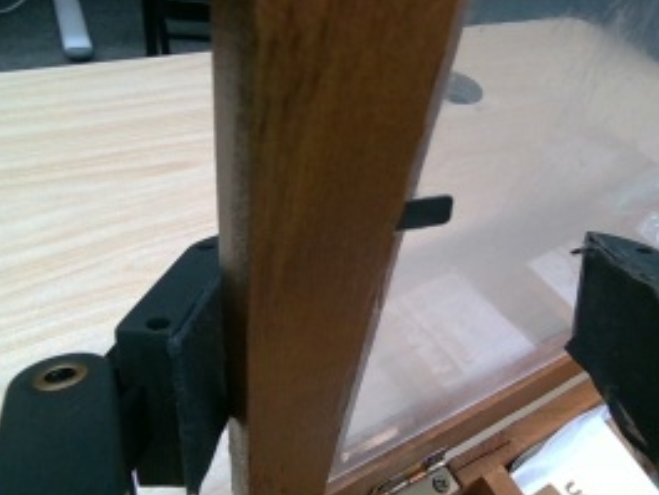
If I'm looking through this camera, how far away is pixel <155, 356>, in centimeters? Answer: About 6.7 centimeters
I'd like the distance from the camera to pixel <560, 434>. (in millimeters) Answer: About 158 millimeters
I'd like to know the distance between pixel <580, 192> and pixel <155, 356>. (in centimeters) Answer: About 7.1 centimeters
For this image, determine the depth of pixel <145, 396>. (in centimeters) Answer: About 6.8 centimeters
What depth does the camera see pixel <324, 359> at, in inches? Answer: About 2.9 inches
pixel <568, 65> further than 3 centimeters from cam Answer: Yep
